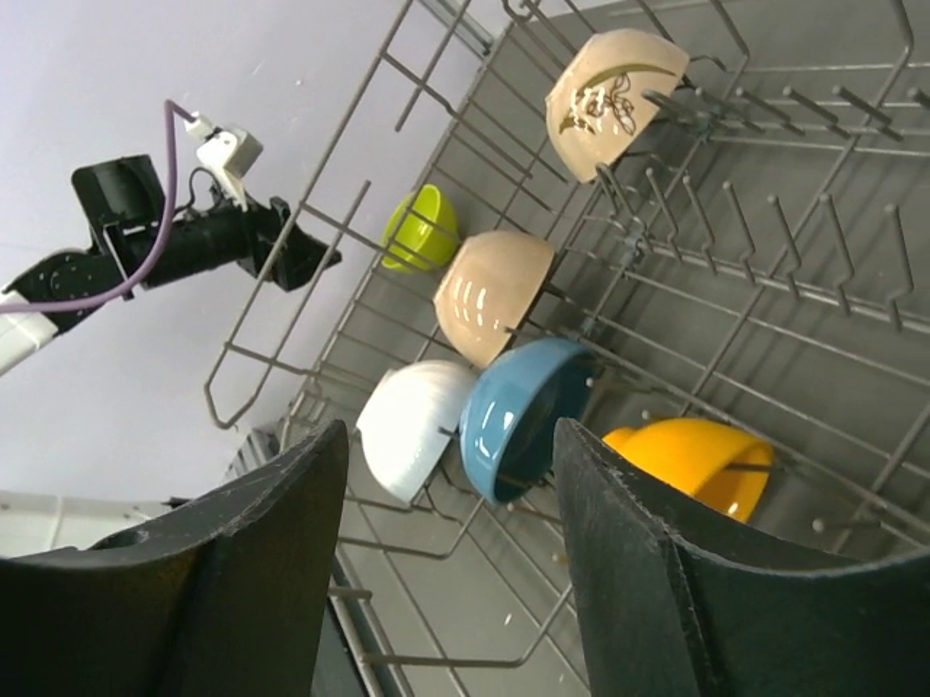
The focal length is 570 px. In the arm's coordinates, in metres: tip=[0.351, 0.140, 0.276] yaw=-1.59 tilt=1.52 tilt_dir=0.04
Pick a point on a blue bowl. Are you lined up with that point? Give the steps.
Blue bowl: at (534, 385)
Where the gripper would land if lowered straight down: (789, 593)
Offset right in the image ≈ -0.064 m
Offset up in the image ≈ 0.102 m
Image right, in the arm's axes = (cos(yaw), sin(yaw)) = (cos(-1.59), sin(-1.59)) = (-0.019, -1.000)
Image up, in the arm's axes = (-sin(yaw), cos(yaw)) = (1.000, -0.019)
Move = offset right * image right + offset up * image up = -0.064 * (-0.019, -1.000) + 0.102 * (1.000, -0.019) = (0.103, 0.062) m
Target = tip + move = (0.351, 0.140) + (0.103, 0.062) = (0.454, 0.202) m
Distance to move = sqrt(0.103^2 + 0.062^2) = 0.120 m
Lined up (within 0.02 m)? 0.120 >= 0.02, so no
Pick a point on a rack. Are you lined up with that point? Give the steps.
Rack: at (708, 262)
Where the gripper would land if lowered straight down: (789, 593)
Offset right in the image ≈ 0.026 m, after correcting for the viewing angle (in raw pixels, the point is left of the landing spot)
Offset up in the image ≈ 0.192 m
Image right, in the arm's axes = (cos(yaw), sin(yaw)) = (cos(-1.59), sin(-1.59)) = (-0.019, -1.000)
Image up, in the arm's axes = (-sin(yaw), cos(yaw)) = (1.000, -0.019)
Move = offset right * image right + offset up * image up = 0.026 * (-0.019, -1.000) + 0.192 * (1.000, -0.019) = (0.192, -0.030) m
Target = tip + move = (0.351, 0.140) + (0.192, -0.030) = (0.543, 0.110) m
Distance to move = sqrt(0.192^2 + (-0.030)^2) = 0.194 m
Lined up (within 0.02 m)? 0.194 >= 0.02, so no
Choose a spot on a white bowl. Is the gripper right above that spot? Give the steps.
White bowl: at (417, 400)
Where the gripper would land if lowered straight down: (789, 593)
Offset right in the image ≈ -0.179 m
Offset up in the image ≈ 0.146 m
Image right, in the arm's axes = (cos(yaw), sin(yaw)) = (cos(-1.59), sin(-1.59)) = (-0.019, -1.000)
Image up, in the arm's axes = (-sin(yaw), cos(yaw)) = (1.000, -0.019)
Move = offset right * image right + offset up * image up = -0.179 * (-0.019, -1.000) + 0.146 * (1.000, -0.019) = (0.149, 0.176) m
Target = tip + move = (0.351, 0.140) + (0.149, 0.176) = (0.500, 0.316) m
Distance to move = sqrt(0.149^2 + 0.176^2) = 0.231 m
Lined up (within 0.02 m)? 0.231 >= 0.02, so no
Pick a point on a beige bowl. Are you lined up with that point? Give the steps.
Beige bowl: at (599, 109)
Where the gripper would land if lowered straight down: (789, 593)
Offset right in the image ≈ 0.008 m, after correcting for the viewing angle (in raw pixels, the point is left of the landing spot)
Offset up in the image ≈ 0.301 m
Image right, in the arm's axes = (cos(yaw), sin(yaw)) = (cos(-1.59), sin(-1.59)) = (-0.019, -1.000)
Image up, in the arm's axes = (-sin(yaw), cos(yaw)) = (1.000, -0.019)
Move = offset right * image right + offset up * image up = 0.008 * (-0.019, -1.000) + 0.301 * (1.000, -0.019) = (0.301, -0.014) m
Target = tip + move = (0.351, 0.140) + (0.301, -0.014) = (0.652, 0.126) m
Distance to move = sqrt(0.301^2 + (-0.014)^2) = 0.301 m
Lined up (within 0.02 m)? 0.301 >= 0.02, so no
